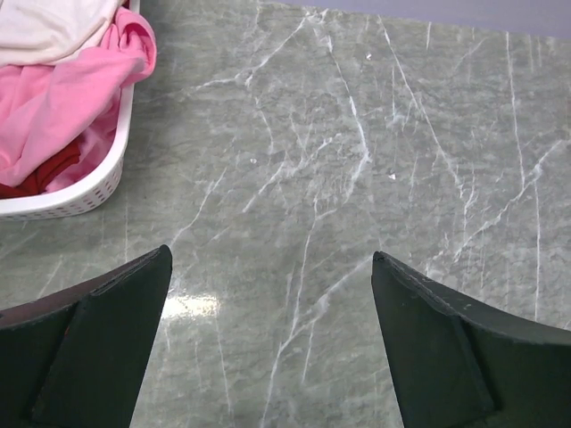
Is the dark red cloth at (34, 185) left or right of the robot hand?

Left.

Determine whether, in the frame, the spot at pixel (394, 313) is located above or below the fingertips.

Below.

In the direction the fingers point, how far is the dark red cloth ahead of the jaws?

About 11.5 centimeters.

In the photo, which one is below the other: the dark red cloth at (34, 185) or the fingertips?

The fingertips.

